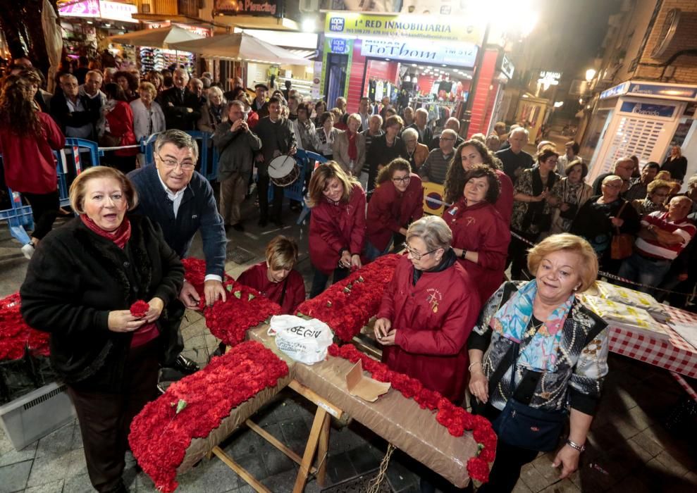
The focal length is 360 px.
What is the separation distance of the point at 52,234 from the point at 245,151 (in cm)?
518

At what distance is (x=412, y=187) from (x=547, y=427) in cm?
340

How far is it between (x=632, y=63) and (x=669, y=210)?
16606mm

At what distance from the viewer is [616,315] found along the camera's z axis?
3.66 m

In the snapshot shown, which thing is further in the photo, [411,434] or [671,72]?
[671,72]

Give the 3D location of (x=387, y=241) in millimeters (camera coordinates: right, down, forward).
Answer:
(538, -73, 4945)

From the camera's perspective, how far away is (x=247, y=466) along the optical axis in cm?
298

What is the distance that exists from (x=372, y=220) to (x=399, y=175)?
69 centimetres

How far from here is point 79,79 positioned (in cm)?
1009

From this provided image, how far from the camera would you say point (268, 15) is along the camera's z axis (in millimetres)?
19234

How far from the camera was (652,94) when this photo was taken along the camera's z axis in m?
13.9

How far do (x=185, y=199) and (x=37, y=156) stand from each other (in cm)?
356

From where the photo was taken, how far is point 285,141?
7316mm

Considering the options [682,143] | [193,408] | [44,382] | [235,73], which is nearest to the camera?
[193,408]

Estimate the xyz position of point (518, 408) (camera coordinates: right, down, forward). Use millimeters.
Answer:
(1012, 964, 2123)

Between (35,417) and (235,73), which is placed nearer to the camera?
(35,417)

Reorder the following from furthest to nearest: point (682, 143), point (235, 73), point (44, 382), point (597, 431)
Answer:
point (235, 73)
point (682, 143)
point (597, 431)
point (44, 382)

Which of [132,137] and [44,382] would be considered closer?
[44,382]

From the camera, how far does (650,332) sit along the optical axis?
137 inches

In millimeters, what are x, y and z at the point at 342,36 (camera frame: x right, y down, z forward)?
(-271, -8974, 15195)

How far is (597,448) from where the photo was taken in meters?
3.71

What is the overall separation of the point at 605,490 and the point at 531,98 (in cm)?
4383

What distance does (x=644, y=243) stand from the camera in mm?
5375
